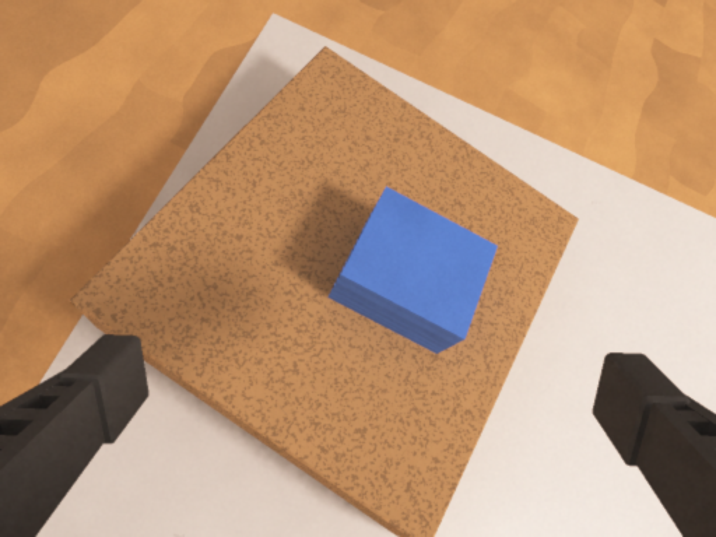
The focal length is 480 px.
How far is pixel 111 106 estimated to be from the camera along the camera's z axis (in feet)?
0.73

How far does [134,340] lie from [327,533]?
128 mm

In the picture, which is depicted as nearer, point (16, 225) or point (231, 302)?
point (231, 302)

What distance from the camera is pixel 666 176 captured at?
294 mm

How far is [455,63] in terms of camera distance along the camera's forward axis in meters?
0.29

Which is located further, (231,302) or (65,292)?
(65,292)

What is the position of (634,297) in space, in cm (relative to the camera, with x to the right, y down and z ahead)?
(14.6, 1.5, 25.4)

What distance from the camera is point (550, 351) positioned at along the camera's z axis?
23.0 cm

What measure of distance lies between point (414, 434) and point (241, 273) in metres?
0.08

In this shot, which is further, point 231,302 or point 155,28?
point 155,28

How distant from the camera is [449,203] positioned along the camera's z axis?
20.2cm

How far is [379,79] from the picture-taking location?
0.876 ft

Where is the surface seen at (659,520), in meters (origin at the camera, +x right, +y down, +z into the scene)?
(0.133, 0.112, 0.212)

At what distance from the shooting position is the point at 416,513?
0.15 meters

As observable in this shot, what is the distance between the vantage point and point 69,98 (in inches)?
8.62

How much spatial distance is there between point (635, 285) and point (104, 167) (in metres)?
0.27

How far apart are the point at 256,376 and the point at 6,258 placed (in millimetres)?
116
